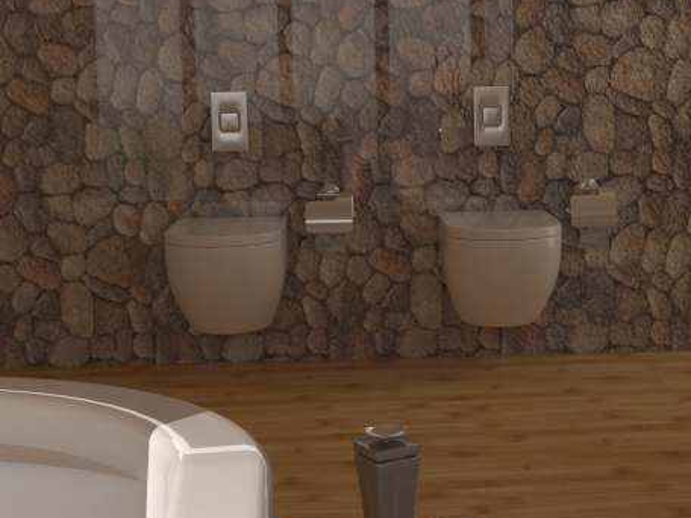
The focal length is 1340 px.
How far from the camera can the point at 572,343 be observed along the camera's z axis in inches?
183

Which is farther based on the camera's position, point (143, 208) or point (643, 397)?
point (143, 208)

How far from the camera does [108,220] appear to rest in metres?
4.59

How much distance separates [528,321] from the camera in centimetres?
431

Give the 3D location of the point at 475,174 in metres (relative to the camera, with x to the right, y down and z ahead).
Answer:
(0.44, -0.29, 4.55)

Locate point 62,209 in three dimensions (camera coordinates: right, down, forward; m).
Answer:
(-0.95, -0.17, 4.58)

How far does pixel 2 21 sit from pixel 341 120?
116 cm

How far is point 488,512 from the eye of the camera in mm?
3073

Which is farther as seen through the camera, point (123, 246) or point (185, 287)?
point (123, 246)

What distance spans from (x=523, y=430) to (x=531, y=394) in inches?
16.0

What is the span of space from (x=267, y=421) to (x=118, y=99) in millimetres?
1295

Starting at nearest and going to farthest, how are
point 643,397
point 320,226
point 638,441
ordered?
point 638,441 → point 643,397 → point 320,226

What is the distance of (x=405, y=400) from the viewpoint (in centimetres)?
410

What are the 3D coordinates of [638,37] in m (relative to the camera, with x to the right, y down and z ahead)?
(0.99, -0.75, 4.48)

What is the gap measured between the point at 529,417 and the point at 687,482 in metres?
0.70

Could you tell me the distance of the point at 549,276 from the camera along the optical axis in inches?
165

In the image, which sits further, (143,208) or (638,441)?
(143,208)

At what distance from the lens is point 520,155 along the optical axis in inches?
179

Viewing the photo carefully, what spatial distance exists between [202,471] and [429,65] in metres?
3.46

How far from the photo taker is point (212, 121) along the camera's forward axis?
4.52 m

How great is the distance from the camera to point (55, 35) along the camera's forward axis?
450 cm

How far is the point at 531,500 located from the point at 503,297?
1.12 m

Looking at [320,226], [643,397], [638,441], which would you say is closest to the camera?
[638,441]
